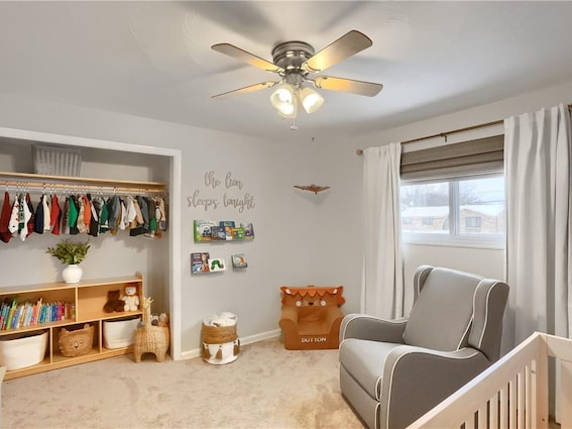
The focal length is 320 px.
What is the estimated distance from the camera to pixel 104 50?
1747mm

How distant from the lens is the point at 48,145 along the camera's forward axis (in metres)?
2.80

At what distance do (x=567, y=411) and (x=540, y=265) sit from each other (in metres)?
0.95

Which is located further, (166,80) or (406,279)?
(406,279)

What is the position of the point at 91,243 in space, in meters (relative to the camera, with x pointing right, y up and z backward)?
(-1.98, -0.30, -3.26)

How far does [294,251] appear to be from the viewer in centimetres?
389

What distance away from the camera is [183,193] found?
3.14 metres

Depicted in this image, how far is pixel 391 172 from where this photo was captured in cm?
316

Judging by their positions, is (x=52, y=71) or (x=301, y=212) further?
(x=301, y=212)

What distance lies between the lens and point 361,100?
2.51 m

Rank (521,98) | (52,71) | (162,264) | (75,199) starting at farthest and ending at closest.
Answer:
(162,264), (75,199), (521,98), (52,71)

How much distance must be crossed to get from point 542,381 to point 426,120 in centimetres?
220

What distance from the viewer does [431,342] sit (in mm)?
2205

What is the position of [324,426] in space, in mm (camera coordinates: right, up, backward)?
(245, -1357, -2065)

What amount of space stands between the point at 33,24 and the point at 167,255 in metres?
2.32

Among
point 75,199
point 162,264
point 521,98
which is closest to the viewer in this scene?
point 521,98

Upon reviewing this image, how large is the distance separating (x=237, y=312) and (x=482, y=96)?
9.74ft

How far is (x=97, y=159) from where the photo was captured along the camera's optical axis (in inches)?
129

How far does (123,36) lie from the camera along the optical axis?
5.29 ft

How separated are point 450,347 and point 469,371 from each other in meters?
0.19

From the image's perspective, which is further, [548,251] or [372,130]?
[372,130]

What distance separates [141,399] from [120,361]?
0.79m

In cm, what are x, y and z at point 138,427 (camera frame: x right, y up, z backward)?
(-95, -137, -206)
